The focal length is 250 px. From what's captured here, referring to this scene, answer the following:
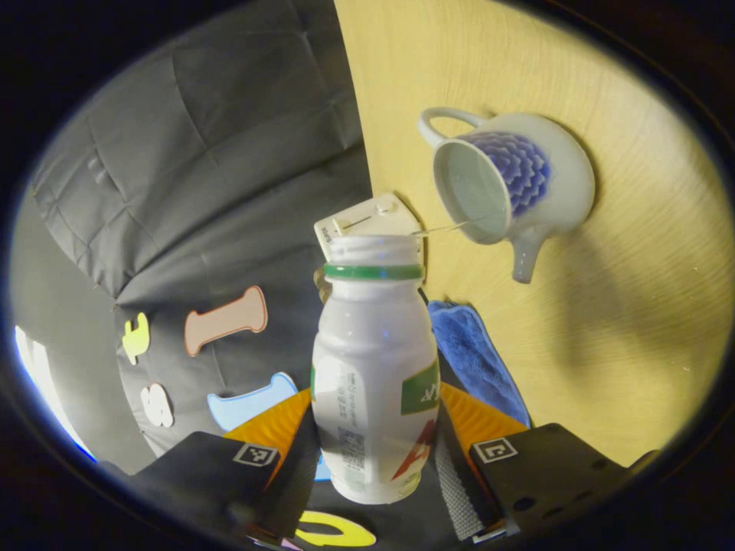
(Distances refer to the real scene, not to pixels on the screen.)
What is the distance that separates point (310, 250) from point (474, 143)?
57.1 centimetres

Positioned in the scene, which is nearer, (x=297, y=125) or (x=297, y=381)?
(x=297, y=125)

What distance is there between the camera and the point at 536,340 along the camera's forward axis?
23.6cm

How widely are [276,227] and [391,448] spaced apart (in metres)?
0.64

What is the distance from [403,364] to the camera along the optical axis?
0.08 m

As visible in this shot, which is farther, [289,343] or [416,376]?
[289,343]

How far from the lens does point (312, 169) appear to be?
1.805 ft

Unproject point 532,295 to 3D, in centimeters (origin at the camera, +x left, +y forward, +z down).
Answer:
(-18.1, 22.1, 2.4)

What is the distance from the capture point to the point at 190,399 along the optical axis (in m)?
0.47

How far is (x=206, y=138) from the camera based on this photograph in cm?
33.5

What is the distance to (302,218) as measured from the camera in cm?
61.3

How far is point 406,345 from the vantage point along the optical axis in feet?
0.28

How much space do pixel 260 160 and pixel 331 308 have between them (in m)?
0.56

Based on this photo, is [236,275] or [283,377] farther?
[236,275]

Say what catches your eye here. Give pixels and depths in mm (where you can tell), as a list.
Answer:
- open white-and-blue teapot (514, 183): 87 mm
- white water bottle (374, 367)

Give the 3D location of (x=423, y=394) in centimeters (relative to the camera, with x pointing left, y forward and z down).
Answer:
(-2.3, 8.7, 5.6)

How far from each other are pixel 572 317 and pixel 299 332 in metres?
0.52

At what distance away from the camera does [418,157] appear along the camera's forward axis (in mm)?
292
